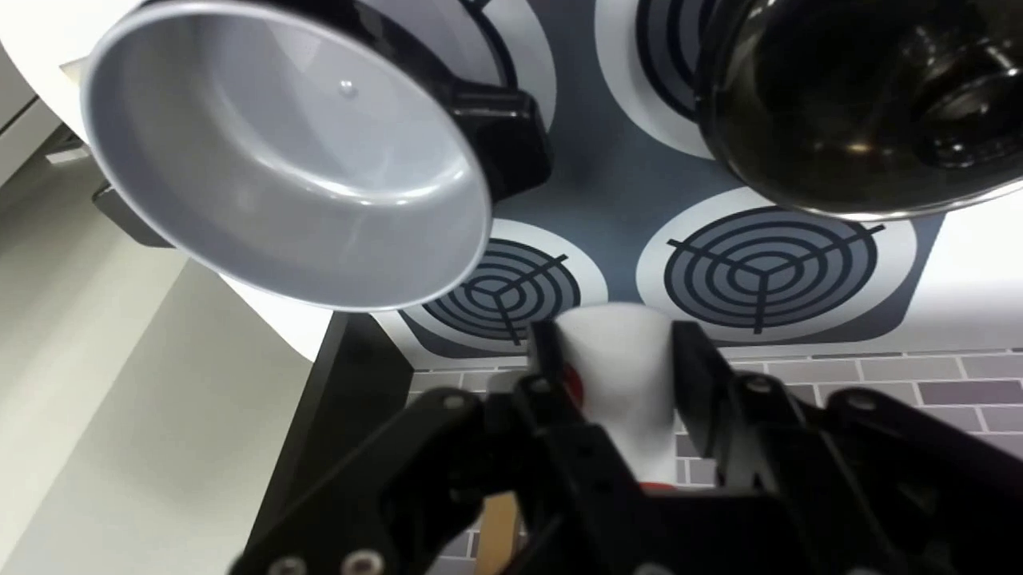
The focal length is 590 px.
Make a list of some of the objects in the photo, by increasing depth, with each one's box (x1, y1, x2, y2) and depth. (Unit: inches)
black metal pot: [696, 0, 1023, 220]; 6.3 in
gray cooking pot: [82, 0, 551, 311]; 9.8 in

